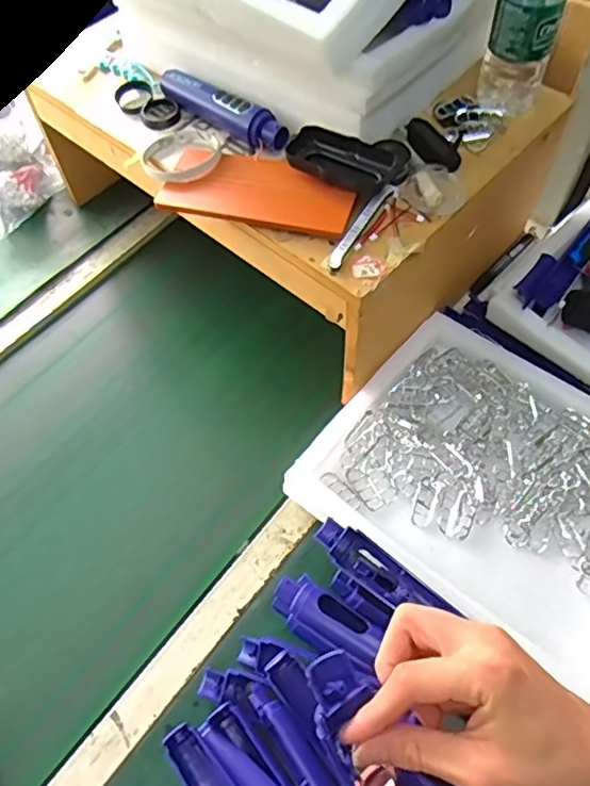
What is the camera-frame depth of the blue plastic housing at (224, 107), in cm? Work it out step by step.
Edge pixels: (164, 73), (285, 146)
Actual size across the view ≈ 15.3 cm
Size in the image = √((285 - 164)² + (146 - 73)²) = 141 px
Focal length ≈ 620 px
Depth = focal length × actual size / size in the image = 620 × 15.3 / 141 = 67.3 cm
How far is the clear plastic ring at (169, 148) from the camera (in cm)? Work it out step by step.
Edge pixels: (140, 156), (222, 156)
Actual size across the view ≈ 8.6 cm
Size in the image = 222 - 140 = 82 px
Depth = focal length × actual size / size in the image = 620 × 8.6 / 82 = 65.0 cm
